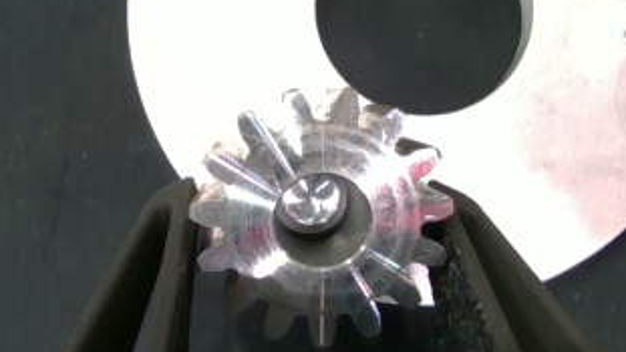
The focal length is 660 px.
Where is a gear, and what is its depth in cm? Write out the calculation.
Position in the image: (315, 204)
Endpoints: (237, 120), (403, 304)
Apparent size = √((403 − 237)² + (304 − 120)²) = 248 px
Real size ≈ 4.0 cm
Distance from the camera = focal length × real size ÷ apparent size = 660 × 4.0 ÷ 248 = 10.6 cm
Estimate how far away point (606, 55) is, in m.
0.151
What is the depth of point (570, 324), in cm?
8.8
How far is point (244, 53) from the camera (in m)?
0.150
